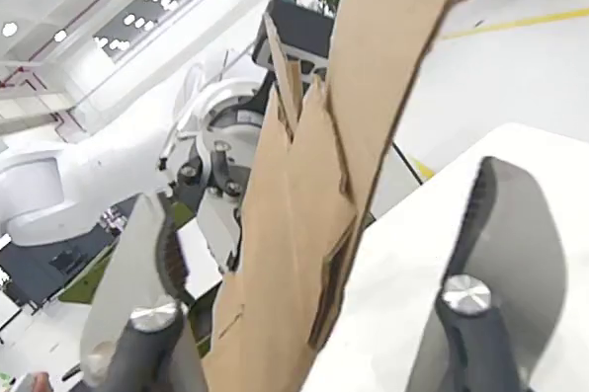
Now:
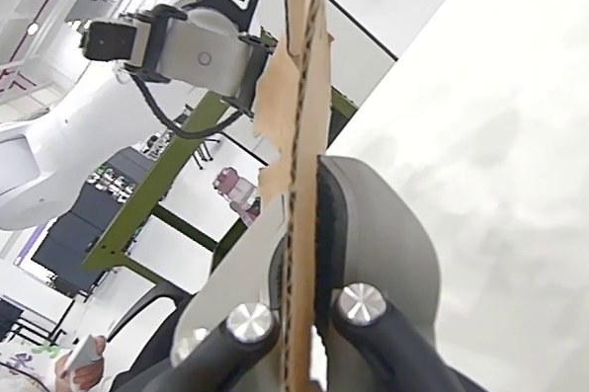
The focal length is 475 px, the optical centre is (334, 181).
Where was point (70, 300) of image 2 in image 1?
[17, 309]
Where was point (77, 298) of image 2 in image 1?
[25, 308]
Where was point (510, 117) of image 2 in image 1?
hidden
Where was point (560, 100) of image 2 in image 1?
[571, 291]
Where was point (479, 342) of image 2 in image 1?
out of view
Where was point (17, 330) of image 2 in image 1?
out of view
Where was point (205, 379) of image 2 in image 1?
on the gripper
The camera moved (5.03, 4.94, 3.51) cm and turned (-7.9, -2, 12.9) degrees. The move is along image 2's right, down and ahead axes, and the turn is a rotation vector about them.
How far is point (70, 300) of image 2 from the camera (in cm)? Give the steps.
Match in image 1: (17, 309)
Lens distortion: too large to triangulate
Depth by eye ≈ 458.1 cm
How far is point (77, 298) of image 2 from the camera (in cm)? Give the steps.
Match in image 1: (25, 308)
Lens distortion: too large to triangulate
Depth by eye ≈ 453.8 cm
